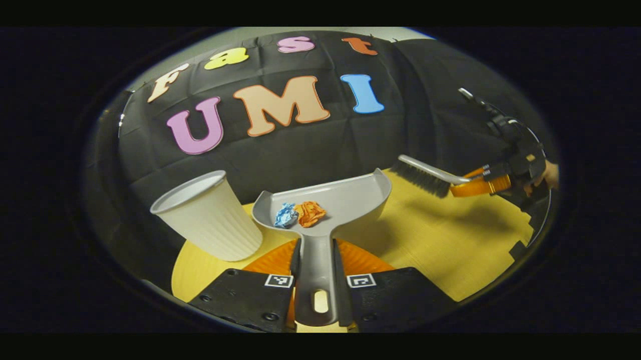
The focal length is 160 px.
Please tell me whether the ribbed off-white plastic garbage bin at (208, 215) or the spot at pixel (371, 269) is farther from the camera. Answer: The ribbed off-white plastic garbage bin at (208, 215).
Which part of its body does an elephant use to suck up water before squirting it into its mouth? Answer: An elephant uses its trunk.
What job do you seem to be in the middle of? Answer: I seem to be sweeping up crumpled scraps with a brush and dustpan, probably to tip them into the bin.
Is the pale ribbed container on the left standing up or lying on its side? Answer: Standing up, open at the top
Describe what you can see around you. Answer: A grey dustpan holding a blue and an orange crumpled scrap is in front of me, above a round yellow surface. A pale ribbed bin stands to the left, and a dark-bristled brush is held by another gripper on the right. Behind them, a black cloth backdrop carries colourful letters spelling 'Fast UMI'.
